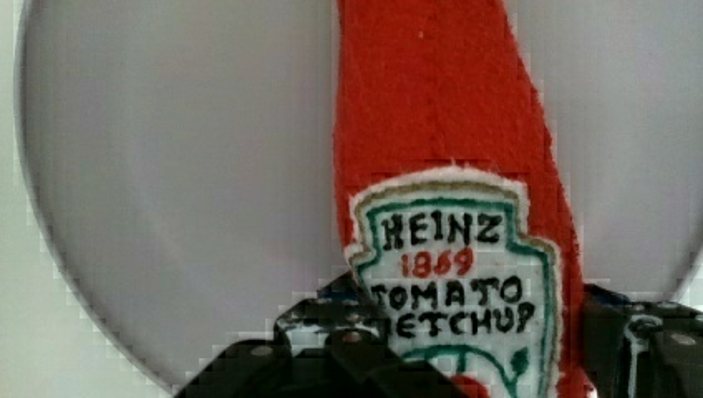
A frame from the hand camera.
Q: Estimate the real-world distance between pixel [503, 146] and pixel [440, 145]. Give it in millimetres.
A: 17 mm
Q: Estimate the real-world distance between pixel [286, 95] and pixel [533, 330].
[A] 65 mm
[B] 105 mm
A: B
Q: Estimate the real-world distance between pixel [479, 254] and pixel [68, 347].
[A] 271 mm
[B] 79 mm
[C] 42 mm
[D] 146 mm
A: D
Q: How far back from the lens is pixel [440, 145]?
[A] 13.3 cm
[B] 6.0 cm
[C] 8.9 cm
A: A
